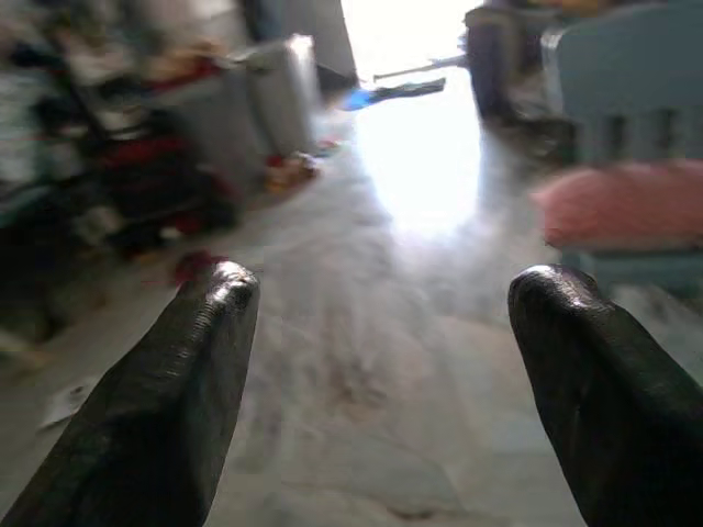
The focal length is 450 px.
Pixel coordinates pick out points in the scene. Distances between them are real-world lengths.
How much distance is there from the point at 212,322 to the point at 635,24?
41.47 inches

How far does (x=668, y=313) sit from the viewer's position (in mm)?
1030

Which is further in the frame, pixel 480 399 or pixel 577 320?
pixel 480 399

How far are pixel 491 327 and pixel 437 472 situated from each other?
0.397 metres

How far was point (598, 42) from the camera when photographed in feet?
2.836

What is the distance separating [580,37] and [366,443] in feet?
2.999

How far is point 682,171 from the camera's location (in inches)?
33.95

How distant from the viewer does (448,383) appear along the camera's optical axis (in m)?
1.008

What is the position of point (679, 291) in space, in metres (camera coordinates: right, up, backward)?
(0.766, -0.070, -1.065)

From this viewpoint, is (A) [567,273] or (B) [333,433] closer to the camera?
(A) [567,273]

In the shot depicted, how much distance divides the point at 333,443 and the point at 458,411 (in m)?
0.274

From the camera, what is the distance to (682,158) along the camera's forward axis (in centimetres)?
91.7

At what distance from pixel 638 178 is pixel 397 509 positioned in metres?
0.783

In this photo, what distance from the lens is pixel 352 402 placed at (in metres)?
1.027

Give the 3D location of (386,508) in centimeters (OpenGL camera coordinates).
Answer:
(5.3, -45.8, -82.8)

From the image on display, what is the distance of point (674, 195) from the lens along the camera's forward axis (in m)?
0.823

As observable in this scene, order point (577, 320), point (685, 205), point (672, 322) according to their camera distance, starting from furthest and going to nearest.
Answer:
point (672, 322) → point (685, 205) → point (577, 320)

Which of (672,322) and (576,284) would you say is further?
(672,322)

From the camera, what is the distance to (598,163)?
947 mm

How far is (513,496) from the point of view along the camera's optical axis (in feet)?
2.647

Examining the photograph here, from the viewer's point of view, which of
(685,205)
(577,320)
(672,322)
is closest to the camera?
(577,320)

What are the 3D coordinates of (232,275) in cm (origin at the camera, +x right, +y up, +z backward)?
(-2.7, -0.3, -9.7)

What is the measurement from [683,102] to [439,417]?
0.792m
